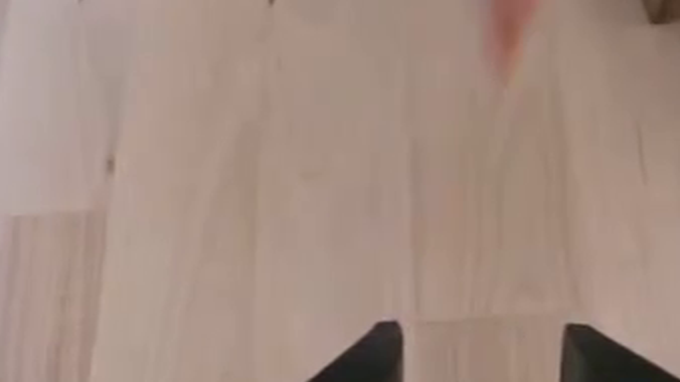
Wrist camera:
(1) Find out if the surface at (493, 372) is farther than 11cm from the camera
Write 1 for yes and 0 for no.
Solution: 1
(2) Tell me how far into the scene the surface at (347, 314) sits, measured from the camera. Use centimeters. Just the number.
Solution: 18.0
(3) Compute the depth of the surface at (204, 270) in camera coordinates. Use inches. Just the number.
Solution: 7.7
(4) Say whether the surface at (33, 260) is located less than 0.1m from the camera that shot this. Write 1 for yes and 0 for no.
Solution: 0
